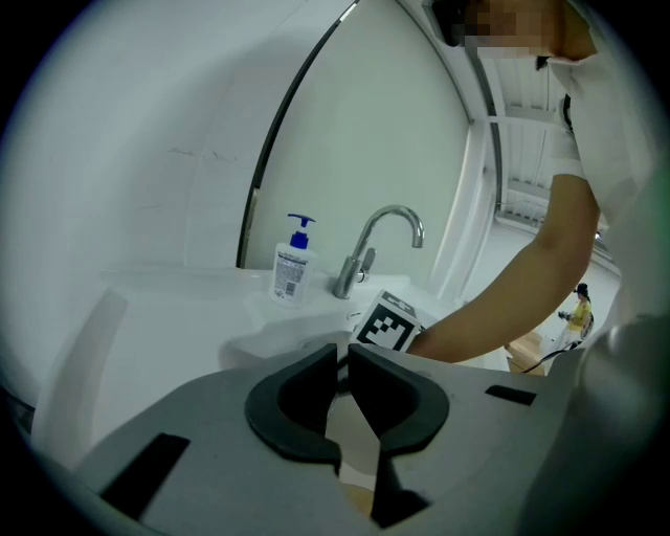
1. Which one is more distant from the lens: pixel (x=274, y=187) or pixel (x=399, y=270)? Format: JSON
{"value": "pixel (x=399, y=270)"}
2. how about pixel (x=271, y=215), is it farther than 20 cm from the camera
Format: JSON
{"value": true}
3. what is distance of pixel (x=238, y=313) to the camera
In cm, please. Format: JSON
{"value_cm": 23.9}
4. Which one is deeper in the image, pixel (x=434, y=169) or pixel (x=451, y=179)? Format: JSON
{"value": "pixel (x=451, y=179)"}
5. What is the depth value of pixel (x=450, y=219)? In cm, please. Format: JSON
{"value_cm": 124.4}
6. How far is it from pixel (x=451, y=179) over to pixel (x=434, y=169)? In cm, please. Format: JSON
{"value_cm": 37.1}
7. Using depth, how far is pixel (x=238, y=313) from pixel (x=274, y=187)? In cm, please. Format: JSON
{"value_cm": 33.0}
